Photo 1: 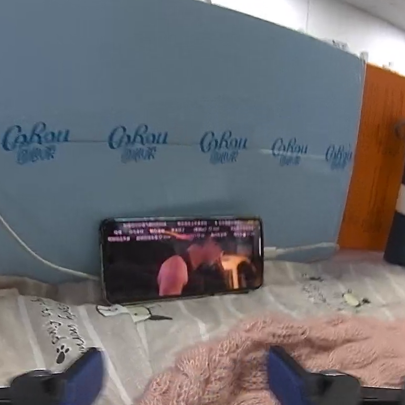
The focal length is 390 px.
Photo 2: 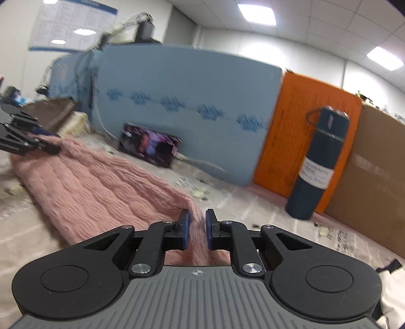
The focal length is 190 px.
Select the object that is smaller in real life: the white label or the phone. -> white label
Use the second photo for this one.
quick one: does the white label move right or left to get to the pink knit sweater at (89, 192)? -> left
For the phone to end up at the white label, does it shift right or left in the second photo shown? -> right
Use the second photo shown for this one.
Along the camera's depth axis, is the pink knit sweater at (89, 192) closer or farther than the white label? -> closer
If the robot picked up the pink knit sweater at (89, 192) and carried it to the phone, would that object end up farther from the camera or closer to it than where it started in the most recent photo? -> farther
